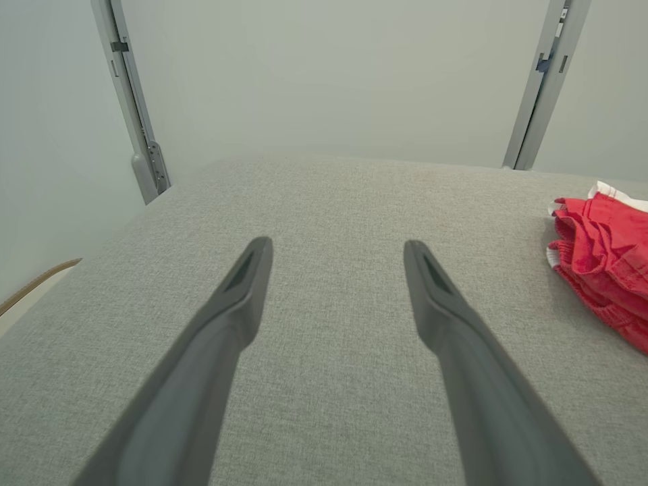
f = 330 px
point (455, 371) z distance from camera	2.8 inches.
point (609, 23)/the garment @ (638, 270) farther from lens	Point (609, 23).
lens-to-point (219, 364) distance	2.8 inches.
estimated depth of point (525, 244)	12.4 inches.
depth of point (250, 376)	8.7 inches.
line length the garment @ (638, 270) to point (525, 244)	4.1 inches.
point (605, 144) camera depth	29.9 inches.
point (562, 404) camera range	7.9 inches.
